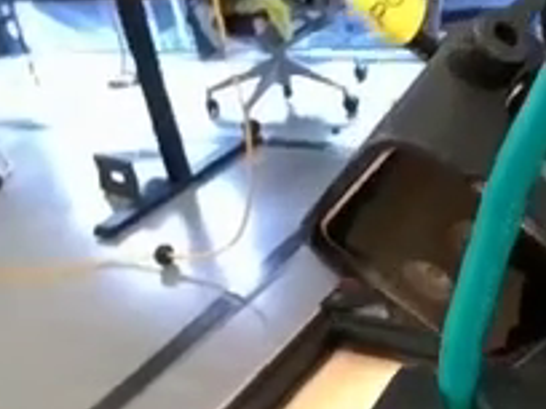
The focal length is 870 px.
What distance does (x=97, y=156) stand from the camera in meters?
3.251

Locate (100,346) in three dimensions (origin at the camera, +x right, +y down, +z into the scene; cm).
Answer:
(-44.4, 37.3, 229.5)

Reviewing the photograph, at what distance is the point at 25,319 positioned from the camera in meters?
2.519

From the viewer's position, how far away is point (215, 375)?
2070 millimetres

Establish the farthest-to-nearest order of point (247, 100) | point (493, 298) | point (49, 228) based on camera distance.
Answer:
point (247, 100) → point (49, 228) → point (493, 298)

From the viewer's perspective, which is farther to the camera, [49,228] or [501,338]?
[49,228]

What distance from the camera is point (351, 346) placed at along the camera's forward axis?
0.585 meters

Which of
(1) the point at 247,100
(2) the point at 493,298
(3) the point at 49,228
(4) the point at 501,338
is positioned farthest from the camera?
(1) the point at 247,100

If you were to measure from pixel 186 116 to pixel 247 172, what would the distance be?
65.0cm

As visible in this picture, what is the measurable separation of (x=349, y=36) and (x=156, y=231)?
1.288 meters

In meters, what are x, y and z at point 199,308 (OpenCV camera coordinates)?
(-0.194, 0.285, 2.366)

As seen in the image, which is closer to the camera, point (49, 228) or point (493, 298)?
point (493, 298)

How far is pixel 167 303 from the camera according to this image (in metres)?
2.433

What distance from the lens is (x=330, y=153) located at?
3161 mm

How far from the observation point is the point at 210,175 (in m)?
3.203

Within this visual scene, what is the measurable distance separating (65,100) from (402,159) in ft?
14.632

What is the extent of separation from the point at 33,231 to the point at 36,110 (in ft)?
4.691

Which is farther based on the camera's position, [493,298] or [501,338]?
[501,338]

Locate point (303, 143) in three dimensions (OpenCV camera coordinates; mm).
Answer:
(125, -229, 3325)

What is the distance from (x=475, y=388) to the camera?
0.093 metres

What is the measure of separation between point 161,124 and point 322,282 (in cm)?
99.8

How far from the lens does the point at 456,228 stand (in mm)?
139

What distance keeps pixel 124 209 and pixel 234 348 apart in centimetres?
106.3
